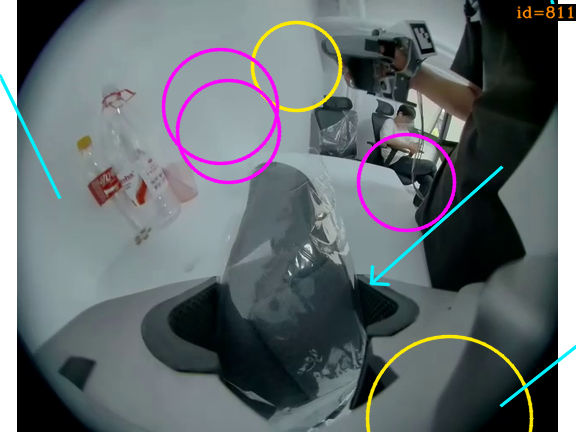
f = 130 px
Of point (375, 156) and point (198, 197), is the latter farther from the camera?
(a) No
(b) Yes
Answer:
(a) No
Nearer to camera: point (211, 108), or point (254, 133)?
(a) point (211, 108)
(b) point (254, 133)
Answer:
(a) point (211, 108)
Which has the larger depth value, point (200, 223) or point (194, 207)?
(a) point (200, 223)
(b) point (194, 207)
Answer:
(b) point (194, 207)
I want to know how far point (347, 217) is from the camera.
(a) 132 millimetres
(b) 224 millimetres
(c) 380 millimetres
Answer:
(b) 224 millimetres
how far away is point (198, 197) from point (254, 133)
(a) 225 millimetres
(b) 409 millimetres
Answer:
(b) 409 millimetres
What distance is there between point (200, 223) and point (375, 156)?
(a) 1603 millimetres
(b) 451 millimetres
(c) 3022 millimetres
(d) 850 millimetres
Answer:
(a) 1603 millimetres
